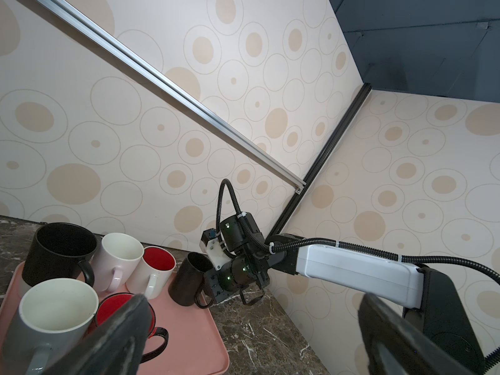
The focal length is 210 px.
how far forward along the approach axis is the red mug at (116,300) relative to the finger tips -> Around 6.6 inches.
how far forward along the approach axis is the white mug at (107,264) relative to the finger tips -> Around 8.9 inches.
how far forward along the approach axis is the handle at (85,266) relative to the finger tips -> Around 7.6 inches.
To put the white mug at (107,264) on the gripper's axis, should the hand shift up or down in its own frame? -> Down.
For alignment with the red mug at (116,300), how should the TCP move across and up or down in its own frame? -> 8.8 inches left / 8.8 inches down.
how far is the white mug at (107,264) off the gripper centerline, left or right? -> 10.6 inches left.
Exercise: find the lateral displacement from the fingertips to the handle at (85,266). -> 11.0 inches left.
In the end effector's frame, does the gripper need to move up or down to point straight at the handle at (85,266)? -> Down.
